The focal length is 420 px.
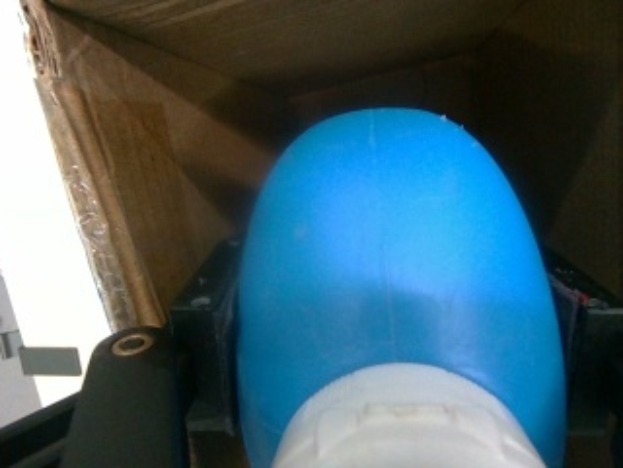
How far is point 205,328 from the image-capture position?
71 mm

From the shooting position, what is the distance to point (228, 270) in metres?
0.08

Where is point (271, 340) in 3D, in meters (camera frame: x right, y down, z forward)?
(-0.007, 0.018, 0.072)

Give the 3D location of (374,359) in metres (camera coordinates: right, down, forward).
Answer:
(0.010, 0.019, 0.064)

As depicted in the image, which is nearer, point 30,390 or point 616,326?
point 616,326

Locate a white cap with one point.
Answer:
(405,431)

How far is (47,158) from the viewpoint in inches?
10.40

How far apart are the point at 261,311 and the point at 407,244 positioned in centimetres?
2.8

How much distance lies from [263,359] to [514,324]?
4.2cm

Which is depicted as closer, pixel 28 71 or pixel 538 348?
pixel 538 348

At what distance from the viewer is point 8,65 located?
254 millimetres

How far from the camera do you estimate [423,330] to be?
0.06 metres

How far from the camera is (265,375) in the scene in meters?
0.07

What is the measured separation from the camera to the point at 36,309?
294mm

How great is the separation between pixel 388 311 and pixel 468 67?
0.18 meters

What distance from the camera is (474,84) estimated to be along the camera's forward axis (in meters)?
0.20

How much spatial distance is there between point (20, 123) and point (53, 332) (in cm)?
13.7

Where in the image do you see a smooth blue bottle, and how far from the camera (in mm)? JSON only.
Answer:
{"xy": [392, 242], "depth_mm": 69}
